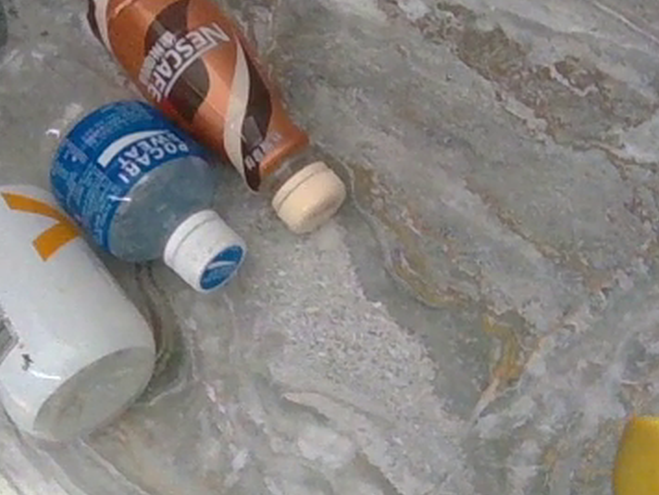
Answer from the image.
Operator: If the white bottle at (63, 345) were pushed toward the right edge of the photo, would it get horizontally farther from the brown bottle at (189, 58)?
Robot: no
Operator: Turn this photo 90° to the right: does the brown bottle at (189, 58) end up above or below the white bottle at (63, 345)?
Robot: below
